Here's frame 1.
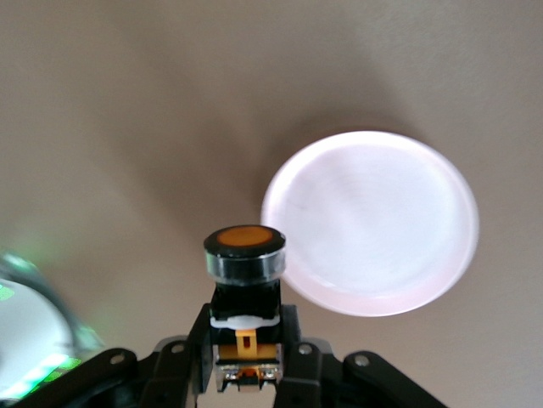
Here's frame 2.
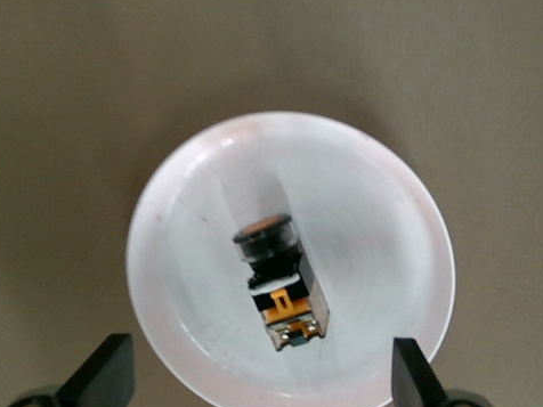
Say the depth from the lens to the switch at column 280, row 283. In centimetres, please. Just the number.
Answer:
22.6
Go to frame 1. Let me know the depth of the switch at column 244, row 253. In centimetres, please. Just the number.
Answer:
12.7
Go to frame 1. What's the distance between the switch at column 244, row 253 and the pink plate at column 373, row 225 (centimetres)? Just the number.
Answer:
20.8
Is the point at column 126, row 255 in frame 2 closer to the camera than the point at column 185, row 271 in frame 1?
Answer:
yes
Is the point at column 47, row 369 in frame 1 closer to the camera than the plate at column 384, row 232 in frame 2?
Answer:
no
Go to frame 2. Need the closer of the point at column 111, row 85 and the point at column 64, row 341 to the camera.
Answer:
point at column 111, row 85
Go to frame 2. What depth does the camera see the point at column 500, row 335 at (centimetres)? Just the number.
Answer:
25.1
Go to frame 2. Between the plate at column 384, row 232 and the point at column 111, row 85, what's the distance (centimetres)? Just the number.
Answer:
18.1
